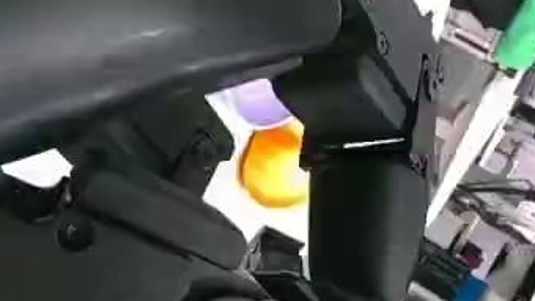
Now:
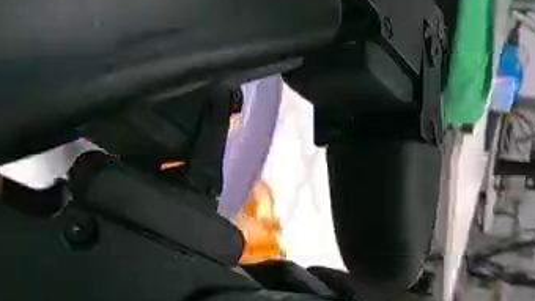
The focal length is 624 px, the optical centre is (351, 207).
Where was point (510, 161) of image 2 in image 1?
[530, 107]
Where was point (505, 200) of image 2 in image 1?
[508, 140]
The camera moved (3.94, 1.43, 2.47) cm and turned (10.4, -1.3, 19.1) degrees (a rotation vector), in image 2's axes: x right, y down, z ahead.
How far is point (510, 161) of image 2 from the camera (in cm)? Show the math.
Same point in image 1: (530, 107)
Lens distortion: small
Without the rotation = (530, 107) rotated by (-10.4, 1.3, -19.1) degrees = (518, 164)
Disparity in x = 518 - 510 = 8 px, too small to triangulate
Depth: about 202.9 cm
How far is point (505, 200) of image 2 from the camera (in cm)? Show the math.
Same point in image 1: (508, 140)
Lens distortion: small
Without the rotation = (508, 140) rotated by (-10.4, 1.3, -19.1) degrees = (509, 202)
Disparity in x = 509 - 505 = 4 px, too small to triangulate
Depth: about 389.9 cm
